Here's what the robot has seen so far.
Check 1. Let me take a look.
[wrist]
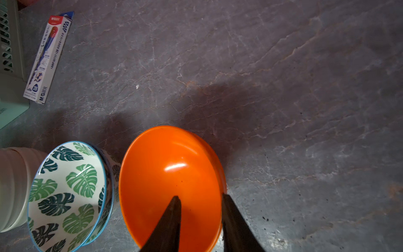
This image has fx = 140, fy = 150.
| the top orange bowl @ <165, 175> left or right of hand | Left. |
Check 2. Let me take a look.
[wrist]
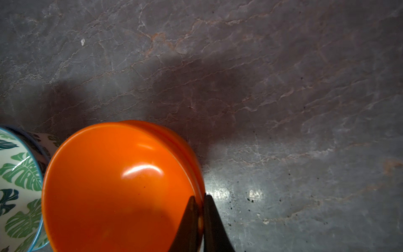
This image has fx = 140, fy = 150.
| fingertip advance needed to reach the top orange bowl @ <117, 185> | 24 millimeters. |
